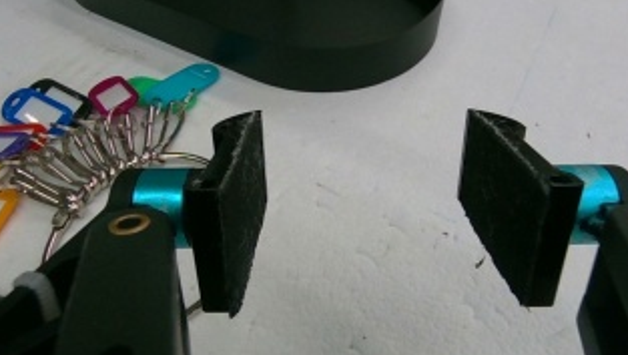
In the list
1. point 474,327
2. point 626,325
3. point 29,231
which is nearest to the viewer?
point 626,325

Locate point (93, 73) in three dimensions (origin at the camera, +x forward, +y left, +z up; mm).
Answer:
(263, 132, 63)

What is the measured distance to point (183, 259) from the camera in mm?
183

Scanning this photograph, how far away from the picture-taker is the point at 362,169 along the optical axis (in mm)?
209

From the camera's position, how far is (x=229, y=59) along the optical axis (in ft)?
0.828

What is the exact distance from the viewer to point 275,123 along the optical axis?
0.232m

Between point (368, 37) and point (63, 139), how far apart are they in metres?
0.184

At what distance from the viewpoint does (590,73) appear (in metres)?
0.249

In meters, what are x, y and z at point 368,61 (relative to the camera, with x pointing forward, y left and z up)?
(0.231, -0.029, 0.062)

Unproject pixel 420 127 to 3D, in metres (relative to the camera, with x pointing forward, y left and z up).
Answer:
(0.226, -0.056, 0.026)

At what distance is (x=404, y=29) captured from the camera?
0.924 ft

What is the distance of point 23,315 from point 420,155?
0.586 ft

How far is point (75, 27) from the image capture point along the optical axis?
0.295 metres

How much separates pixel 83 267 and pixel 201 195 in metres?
0.021

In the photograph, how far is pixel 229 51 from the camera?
24.7cm

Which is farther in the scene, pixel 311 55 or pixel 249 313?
pixel 311 55

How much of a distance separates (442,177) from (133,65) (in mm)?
194

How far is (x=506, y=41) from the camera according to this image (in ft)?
0.891

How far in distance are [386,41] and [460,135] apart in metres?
0.062

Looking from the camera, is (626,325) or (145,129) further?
(145,129)

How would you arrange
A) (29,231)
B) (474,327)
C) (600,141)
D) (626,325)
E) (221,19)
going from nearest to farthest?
(626,325) < (474,327) < (29,231) < (600,141) < (221,19)

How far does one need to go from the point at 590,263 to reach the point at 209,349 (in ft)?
0.504

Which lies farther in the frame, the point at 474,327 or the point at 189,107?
the point at 189,107
